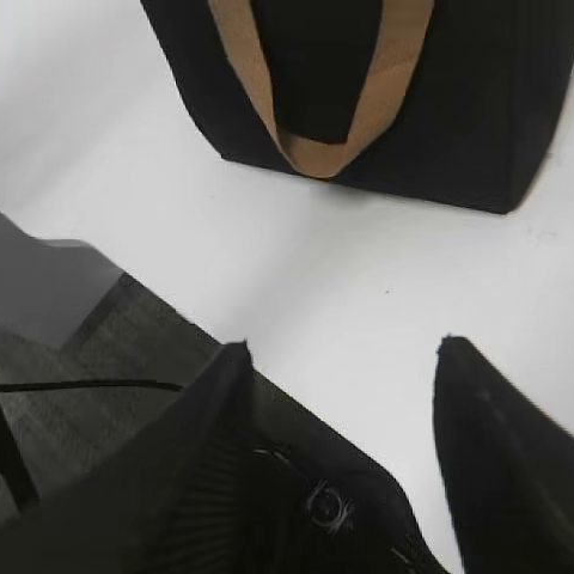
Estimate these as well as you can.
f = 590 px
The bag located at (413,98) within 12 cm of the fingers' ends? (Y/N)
N.
